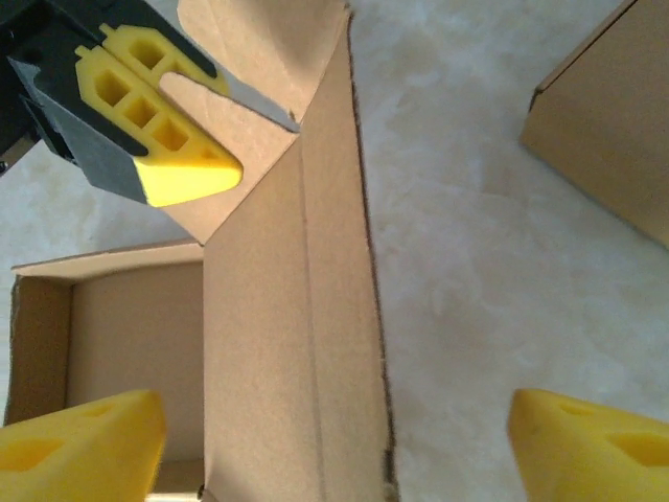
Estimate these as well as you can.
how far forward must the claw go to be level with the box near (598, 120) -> About 16.8 centimeters.
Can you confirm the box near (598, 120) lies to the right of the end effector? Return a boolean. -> True
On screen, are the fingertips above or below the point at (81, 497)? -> Above.
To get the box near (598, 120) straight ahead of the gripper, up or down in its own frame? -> Up.
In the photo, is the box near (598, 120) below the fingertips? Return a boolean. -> False.
